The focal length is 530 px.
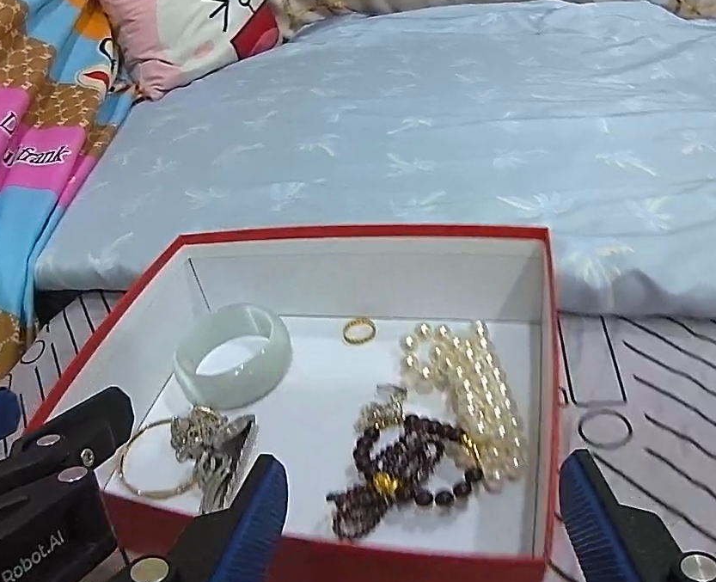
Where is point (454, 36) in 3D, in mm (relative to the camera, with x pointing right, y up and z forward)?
(147, 423, 800)

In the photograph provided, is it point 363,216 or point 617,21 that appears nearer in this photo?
point 363,216

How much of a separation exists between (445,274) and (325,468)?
12.5 centimetres

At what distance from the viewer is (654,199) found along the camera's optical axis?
324mm

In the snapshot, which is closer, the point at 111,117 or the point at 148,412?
the point at 148,412

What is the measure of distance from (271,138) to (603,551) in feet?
1.638

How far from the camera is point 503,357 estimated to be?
0.284m

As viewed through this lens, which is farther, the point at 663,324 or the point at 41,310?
the point at 41,310

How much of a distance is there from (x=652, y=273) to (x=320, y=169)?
27.3 centimetres

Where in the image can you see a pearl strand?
(474, 390)

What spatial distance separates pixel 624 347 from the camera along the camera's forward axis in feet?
0.879

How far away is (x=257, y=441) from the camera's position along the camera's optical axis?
10.51 inches

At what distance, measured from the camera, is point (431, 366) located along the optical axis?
265 millimetres

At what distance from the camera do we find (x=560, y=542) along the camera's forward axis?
7.48 inches

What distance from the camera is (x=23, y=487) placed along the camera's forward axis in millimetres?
90

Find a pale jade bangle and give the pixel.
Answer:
[234,353]

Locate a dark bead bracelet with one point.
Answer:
(411, 468)

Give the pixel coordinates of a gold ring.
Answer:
(359, 330)

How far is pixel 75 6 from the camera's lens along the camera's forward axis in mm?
695

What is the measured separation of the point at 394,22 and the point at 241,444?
866 millimetres

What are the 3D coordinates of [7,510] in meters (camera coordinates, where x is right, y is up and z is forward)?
(-0.070, -0.040, 0.081)
